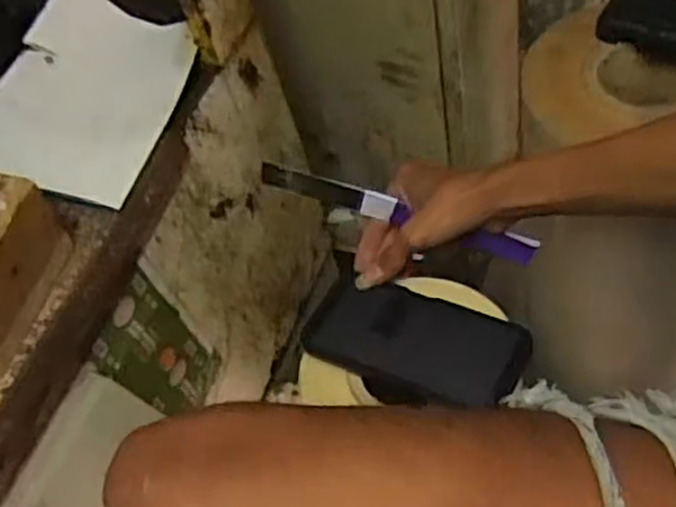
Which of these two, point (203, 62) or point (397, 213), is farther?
point (203, 62)

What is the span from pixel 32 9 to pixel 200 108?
0.595 feet

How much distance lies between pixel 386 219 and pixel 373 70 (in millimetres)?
438

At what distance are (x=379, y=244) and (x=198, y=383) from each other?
0.260 m

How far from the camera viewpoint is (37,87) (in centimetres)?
70.9

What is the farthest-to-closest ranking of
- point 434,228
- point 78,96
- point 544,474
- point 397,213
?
point 78,96 → point 397,213 → point 434,228 → point 544,474

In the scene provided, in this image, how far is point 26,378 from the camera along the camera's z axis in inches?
22.45

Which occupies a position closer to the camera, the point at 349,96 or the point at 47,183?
the point at 47,183

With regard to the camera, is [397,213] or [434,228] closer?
[434,228]

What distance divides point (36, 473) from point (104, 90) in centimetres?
33.3

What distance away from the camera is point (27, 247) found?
573mm

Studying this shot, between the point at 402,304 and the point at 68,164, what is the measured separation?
0.287 m

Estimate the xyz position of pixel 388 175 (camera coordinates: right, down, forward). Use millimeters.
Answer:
(77, -111, 1146)

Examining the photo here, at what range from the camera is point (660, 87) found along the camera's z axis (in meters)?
0.629

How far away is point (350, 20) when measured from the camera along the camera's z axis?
977 millimetres

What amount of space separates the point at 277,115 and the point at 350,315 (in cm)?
31.8

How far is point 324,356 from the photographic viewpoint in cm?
60.6

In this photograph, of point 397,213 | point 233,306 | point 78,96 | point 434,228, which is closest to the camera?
point 434,228

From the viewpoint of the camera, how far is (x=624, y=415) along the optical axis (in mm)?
408

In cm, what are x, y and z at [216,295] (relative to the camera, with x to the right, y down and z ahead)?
(-11.8, 4.3, 77.8)

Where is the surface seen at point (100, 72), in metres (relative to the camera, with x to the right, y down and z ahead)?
(-0.207, -0.157, 0.733)

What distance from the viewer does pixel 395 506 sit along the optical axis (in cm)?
32.9

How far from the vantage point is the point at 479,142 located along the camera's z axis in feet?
3.427
